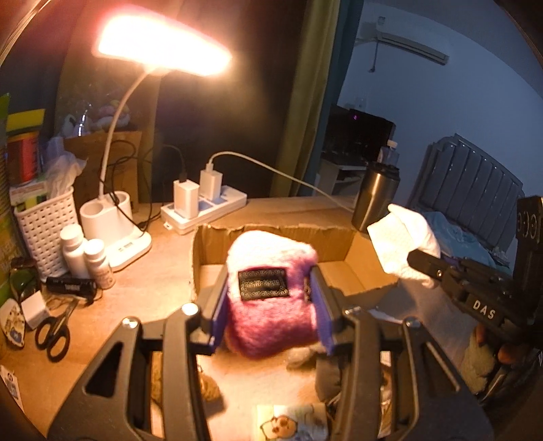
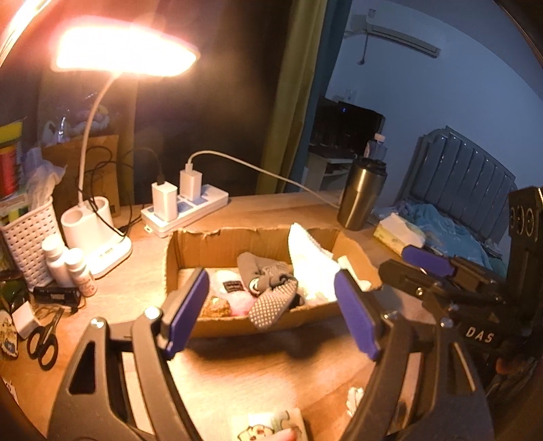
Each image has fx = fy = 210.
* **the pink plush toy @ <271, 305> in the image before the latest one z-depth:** 9.0 cm
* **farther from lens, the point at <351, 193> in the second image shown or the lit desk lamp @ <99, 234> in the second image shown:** the point at <351, 193> in the second image shown
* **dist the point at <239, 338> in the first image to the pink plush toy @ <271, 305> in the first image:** 2.3 cm
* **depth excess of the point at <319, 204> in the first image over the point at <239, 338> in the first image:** 48.5 cm
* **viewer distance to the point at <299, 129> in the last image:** 97.7 cm
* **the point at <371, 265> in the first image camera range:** 29.6 cm
